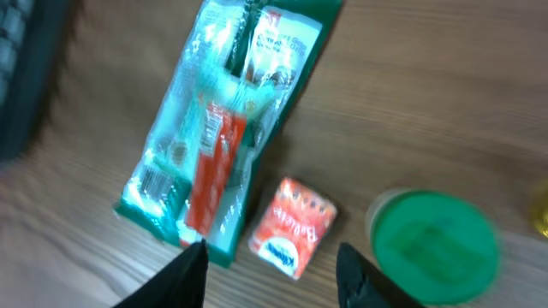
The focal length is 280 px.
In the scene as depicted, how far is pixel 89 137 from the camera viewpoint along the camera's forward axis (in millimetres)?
340

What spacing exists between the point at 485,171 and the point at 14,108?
1.675 feet

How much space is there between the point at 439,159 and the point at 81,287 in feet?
1.35

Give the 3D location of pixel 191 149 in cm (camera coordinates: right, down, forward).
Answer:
(-7.2, -0.4, 25.0)

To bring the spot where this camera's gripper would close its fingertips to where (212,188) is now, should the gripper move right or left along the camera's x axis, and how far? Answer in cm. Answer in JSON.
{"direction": "left", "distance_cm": 5.0}

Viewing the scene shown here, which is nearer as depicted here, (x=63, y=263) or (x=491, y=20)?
(x=491, y=20)

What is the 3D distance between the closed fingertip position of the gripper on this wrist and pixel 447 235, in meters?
0.12

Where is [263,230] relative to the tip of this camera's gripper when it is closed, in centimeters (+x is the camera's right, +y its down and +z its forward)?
(-0.7, 3.3, 15.1)

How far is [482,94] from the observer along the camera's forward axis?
0.23 meters

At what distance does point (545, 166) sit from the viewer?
21.7 centimetres

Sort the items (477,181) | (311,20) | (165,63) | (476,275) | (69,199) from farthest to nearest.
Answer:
(69,199) > (165,63) > (311,20) > (477,181) > (476,275)

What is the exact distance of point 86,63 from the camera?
351 mm

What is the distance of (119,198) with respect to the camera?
1.053ft

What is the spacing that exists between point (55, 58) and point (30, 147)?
0.12m

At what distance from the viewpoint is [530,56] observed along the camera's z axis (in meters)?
0.23

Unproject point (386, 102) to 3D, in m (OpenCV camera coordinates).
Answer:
(0.105, -0.047, 0.252)

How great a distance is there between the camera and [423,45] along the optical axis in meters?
0.25

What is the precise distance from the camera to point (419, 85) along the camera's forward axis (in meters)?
0.24

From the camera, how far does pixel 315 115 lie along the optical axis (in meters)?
0.27

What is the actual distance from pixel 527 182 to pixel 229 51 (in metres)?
0.28

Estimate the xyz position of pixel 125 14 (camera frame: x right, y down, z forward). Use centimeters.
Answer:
(-18.1, -17.3, 34.1)

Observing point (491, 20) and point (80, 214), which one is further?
point (80, 214)

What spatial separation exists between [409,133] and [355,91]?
0.06m

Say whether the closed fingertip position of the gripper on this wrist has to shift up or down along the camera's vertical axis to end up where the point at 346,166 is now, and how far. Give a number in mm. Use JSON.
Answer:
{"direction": "up", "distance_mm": 23}

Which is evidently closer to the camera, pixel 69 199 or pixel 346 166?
pixel 346 166

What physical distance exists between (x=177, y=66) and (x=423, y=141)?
0.27 m

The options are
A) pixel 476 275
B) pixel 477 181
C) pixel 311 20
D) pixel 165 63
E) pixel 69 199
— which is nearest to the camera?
pixel 476 275
